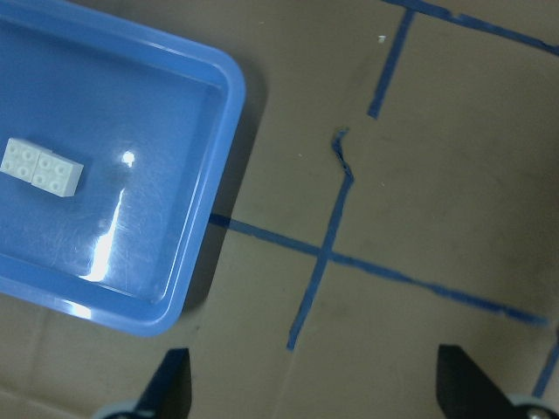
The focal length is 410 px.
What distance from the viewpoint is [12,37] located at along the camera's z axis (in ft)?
1.244

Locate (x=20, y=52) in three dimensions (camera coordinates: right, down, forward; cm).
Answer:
(-24.6, -14.8, 38.0)

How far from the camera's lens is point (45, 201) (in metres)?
0.394

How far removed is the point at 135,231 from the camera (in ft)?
1.283

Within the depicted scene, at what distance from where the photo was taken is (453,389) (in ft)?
0.429

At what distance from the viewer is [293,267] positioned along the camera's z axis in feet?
1.262

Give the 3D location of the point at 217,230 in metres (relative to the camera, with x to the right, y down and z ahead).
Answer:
(-0.060, 0.019, 0.386)

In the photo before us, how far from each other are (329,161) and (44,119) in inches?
10.78

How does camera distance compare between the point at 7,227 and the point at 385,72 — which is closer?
the point at 385,72

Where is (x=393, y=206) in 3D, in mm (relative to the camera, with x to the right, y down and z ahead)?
(103, -3, 374)

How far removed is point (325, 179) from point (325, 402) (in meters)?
0.218

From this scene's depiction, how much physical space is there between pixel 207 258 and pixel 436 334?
22.8 centimetres

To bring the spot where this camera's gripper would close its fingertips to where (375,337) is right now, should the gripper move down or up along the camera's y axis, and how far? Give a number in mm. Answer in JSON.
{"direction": "down", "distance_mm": 64}

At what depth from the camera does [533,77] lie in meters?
0.357

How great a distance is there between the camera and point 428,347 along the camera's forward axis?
1.264 ft

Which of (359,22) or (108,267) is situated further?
(108,267)

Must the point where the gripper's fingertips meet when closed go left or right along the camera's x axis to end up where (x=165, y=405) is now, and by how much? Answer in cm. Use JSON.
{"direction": "left", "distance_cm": 4.4}

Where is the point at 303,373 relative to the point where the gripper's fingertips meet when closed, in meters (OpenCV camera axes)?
(0.010, 0.101, 0.234)

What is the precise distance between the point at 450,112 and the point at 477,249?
0.128m

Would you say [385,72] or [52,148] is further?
[52,148]

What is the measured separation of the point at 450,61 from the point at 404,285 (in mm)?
206

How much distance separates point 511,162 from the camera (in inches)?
14.37

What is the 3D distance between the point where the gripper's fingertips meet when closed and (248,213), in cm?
23.3

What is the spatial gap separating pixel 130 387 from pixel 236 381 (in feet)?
0.353

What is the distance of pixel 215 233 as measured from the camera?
386 mm
